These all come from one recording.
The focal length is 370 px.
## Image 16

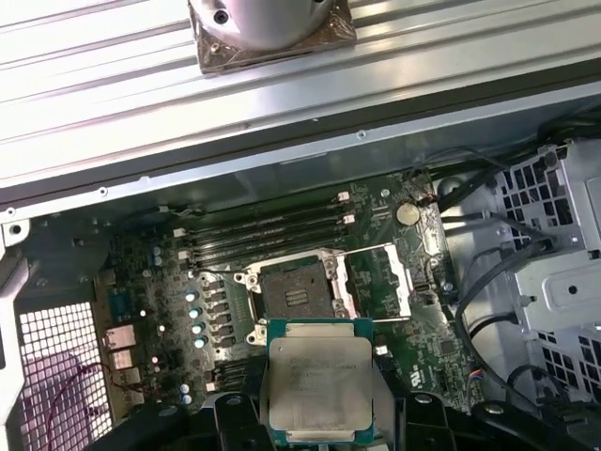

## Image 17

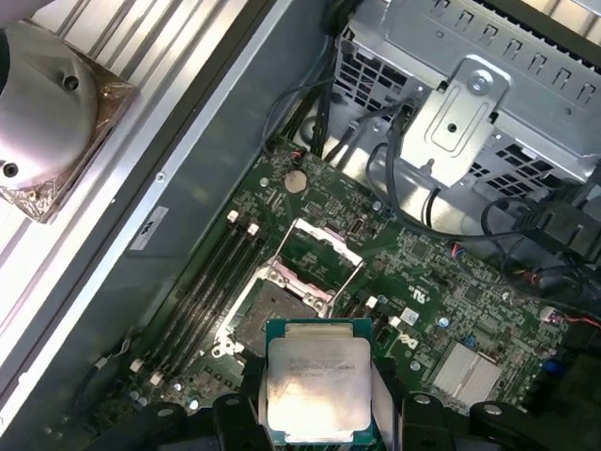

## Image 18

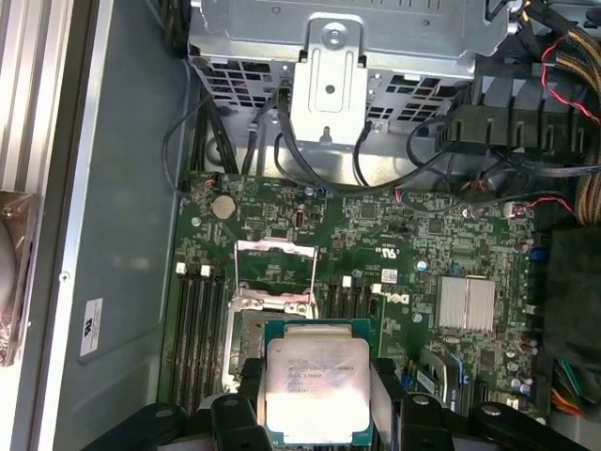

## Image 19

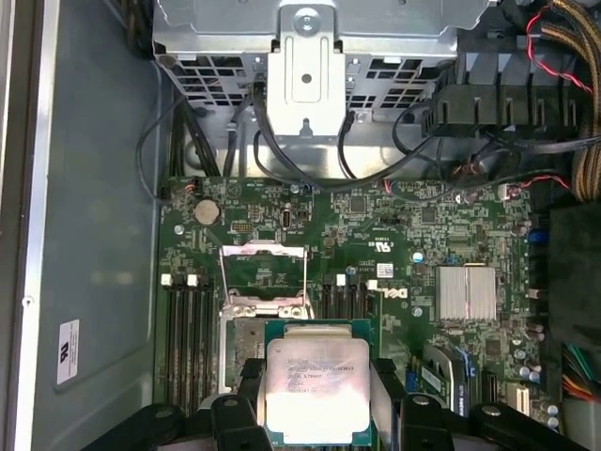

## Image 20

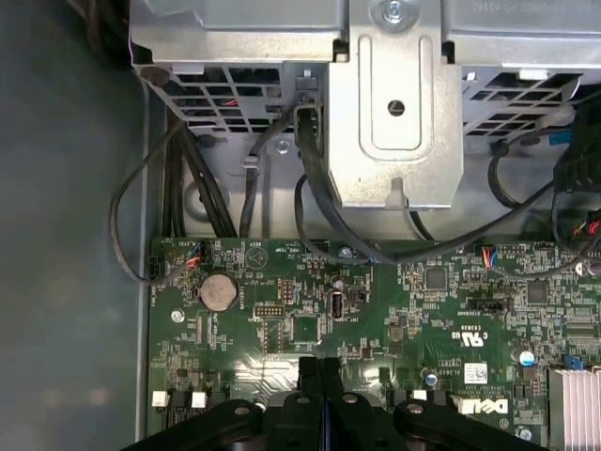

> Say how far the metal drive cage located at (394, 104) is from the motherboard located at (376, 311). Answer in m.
That's roughly 0.118 m.
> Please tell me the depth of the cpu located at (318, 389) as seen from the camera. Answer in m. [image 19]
Looks like 0.150 m.
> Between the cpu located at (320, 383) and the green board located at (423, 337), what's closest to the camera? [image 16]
The cpu is nearer the lens.
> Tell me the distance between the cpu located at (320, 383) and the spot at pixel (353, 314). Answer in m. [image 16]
Straight line: 0.170 m.
